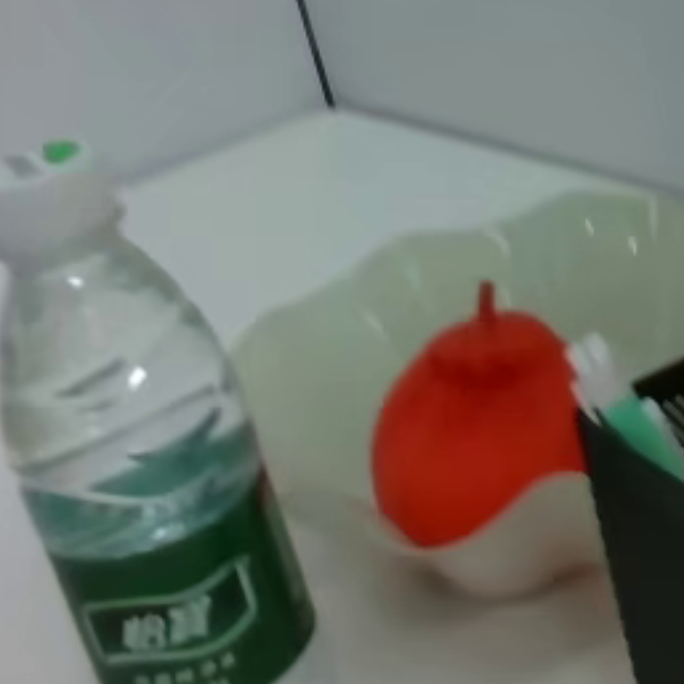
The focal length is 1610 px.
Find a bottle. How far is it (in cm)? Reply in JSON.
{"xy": [131, 445], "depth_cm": 39.6}
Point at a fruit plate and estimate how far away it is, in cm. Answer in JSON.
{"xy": [650, 272], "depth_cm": 59.7}
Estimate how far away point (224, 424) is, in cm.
41.0
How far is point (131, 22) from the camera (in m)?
0.930
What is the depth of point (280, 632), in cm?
42.6
